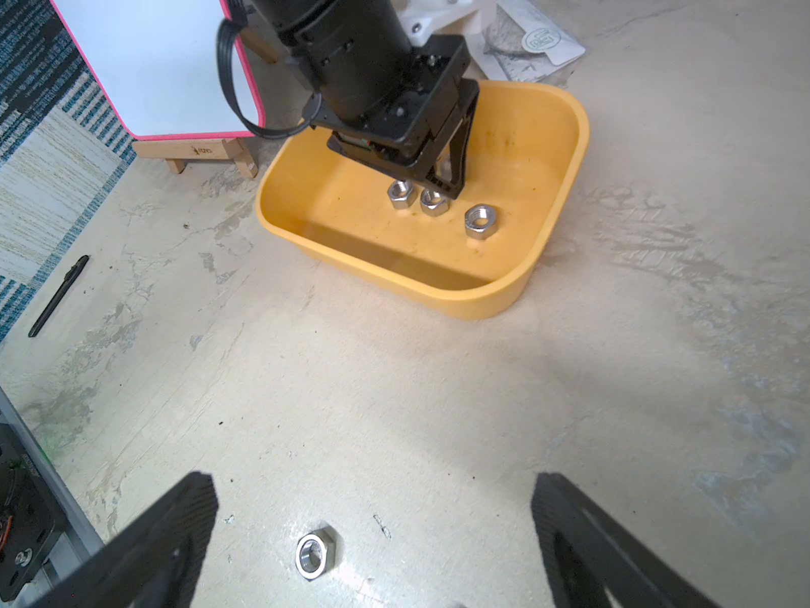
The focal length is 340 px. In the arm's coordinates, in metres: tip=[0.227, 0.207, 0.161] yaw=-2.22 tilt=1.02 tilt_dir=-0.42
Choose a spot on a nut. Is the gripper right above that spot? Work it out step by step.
Nut: at (401, 193)
Where the gripper would land: (458, 505)
Offset right in the picture ≈ -0.024 m
Offset up in the picture ≈ 0.242 m
Picture right, in the arm's axes = (cos(yaw), sin(yaw)) = (cos(-2.22), sin(-2.22)) = (-0.605, -0.797)
Picture up, in the arm's axes = (-sin(yaw), cos(yaw)) = (0.797, -0.605)
Move = offset right · picture right + offset up · picture up = -0.024 · (-0.605, -0.797) + 0.242 · (0.797, -0.605) = (0.207, -0.127) m
Target = tip + move = (0.227, 0.207) + (0.207, -0.127) = (0.434, 0.080) m
Length of the move = √(0.207² + (-0.127)²) = 0.243 m
Lined up (within 0.02 m)? 0.243 ≥ 0.02, so no
